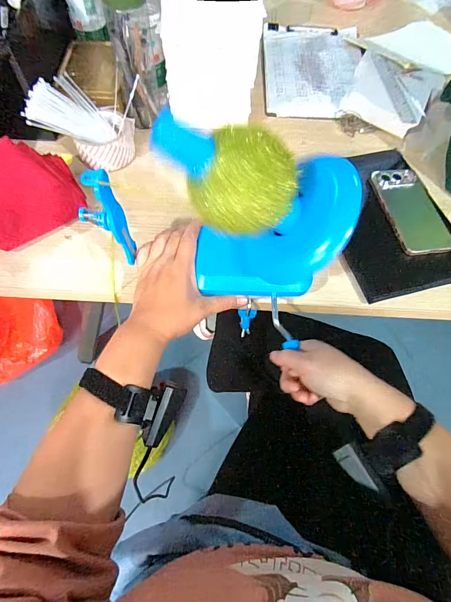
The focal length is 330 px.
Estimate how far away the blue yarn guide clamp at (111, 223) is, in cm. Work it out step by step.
Endpoints: (88, 169), (130, 265)
Physical span ≈ 11.4 cm
Span in the image = sqrt((130 - 88)^2 + (265 - 169)^2) = 105 px
Depth = focal length * physical span / span in the image = 330 * 11.4 / 105 = 35.8 cm
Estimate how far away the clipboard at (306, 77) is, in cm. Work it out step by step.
Endpoints: (262, 58), (361, 58)
Physical span ≈ 20.8 cm
Span in the image = 361 - 262 = 99 px
Depth = focal length * physical span / span in the image = 330 * 20.8 / 99 = 69.3 cm
